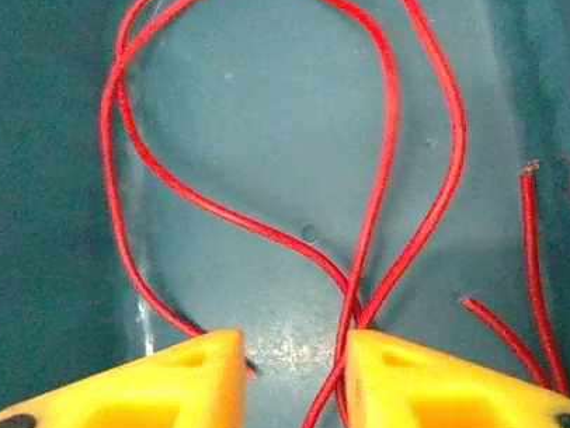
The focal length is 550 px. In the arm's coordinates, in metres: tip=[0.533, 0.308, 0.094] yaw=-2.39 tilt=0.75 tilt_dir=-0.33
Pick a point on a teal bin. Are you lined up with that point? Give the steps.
Teal bin: pixel (256, 94)
Where the gripper would land if lowered straight down: (397, 316)
Offset right in the image: about -0.046 m
Offset up in the image: about 0.073 m
Image right, in the arm's axes = (cos(yaw), sin(yaw)) = (cos(-2.39), sin(-2.39)) = (-0.731, -0.683)
Image up, in the arm's axes = (-sin(yaw), cos(yaw)) = (0.683, -0.731)
Move = offset right * image right + offset up * image up = -0.046 * (-0.731, -0.683) + 0.073 * (0.683, -0.731) = (0.083, -0.022) m
Goal = tip + move = (0.533, 0.308) + (0.083, -0.022) = (0.616, 0.286) m
Length of the move = sqrt(0.083^2 + (-0.022)^2) = 0.086 m
Lined up (within 0.02 m)? 0.086 >= 0.02, so no
